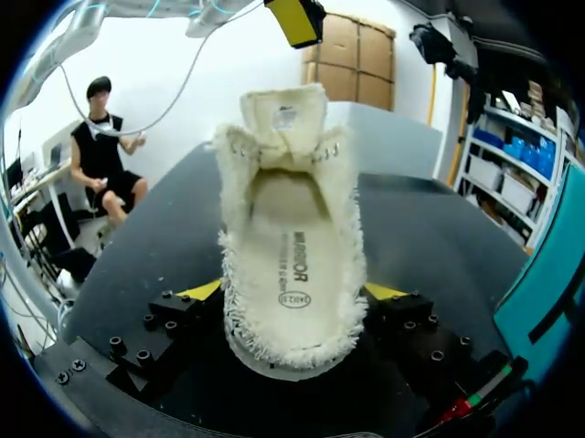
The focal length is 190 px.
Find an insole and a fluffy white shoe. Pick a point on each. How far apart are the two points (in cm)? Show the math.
Insole: pixel (294, 260), depth ≈ 12.3 cm
Fluffy white shoe: pixel (239, 237), depth ≈ 11.0 cm
Offset in the image plane ≈ 3.6 cm
Depth offset = 12.3 - 11.0 = 1.3 cm
Distance = sqrt(offset in the image plane^2 + depth offset^2) = sqrt(3.6^2 + 1.3^2) = 3.8 cm
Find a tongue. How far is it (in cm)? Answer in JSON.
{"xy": [282, 114], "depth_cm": 15.5}
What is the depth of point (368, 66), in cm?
113.6
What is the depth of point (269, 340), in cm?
7.8
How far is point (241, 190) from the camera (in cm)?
11.9
